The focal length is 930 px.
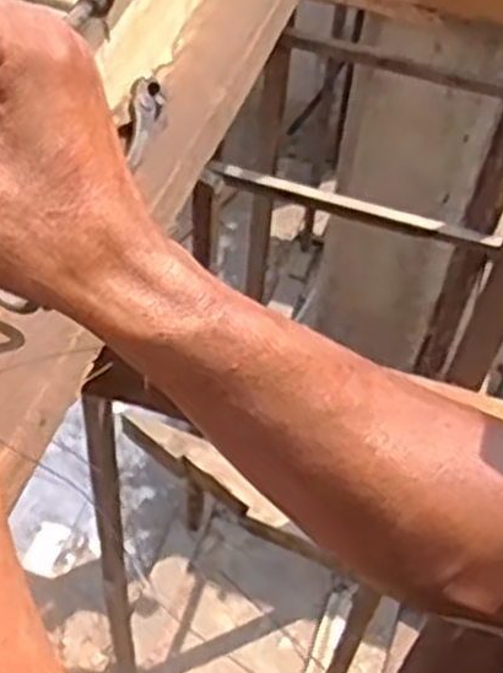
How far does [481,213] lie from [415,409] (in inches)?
68.00

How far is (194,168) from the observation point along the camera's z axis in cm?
72.1

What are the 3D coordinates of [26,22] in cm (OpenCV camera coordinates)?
(-6.9, -9.6, 28.1)

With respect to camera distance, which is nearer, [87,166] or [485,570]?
[87,166]

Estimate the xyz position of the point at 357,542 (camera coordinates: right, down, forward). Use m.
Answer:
(0.044, 0.086, 0.394)

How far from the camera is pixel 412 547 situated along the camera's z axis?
15.28 inches

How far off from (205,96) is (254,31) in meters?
0.107

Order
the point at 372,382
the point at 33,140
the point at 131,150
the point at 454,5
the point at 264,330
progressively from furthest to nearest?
the point at 454,5 > the point at 131,150 > the point at 372,382 > the point at 264,330 > the point at 33,140

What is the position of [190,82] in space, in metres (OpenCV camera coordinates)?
(-0.049, -0.203, 0.746)

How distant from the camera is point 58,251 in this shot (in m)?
0.297

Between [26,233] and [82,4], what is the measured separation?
12.92 inches

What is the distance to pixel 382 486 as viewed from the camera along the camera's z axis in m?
0.369

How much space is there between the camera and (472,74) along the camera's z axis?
2.740 meters

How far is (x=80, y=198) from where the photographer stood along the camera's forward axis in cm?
29.7

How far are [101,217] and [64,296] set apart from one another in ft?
0.094

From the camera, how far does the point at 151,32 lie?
0.740 meters

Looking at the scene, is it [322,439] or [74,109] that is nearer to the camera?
[74,109]

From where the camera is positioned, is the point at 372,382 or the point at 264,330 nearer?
the point at 264,330

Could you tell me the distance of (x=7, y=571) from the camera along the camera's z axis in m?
0.298

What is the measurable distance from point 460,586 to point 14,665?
19.5 centimetres

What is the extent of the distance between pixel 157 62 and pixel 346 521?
0.501m

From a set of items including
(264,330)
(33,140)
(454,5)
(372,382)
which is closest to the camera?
(33,140)

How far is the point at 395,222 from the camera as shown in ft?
7.112
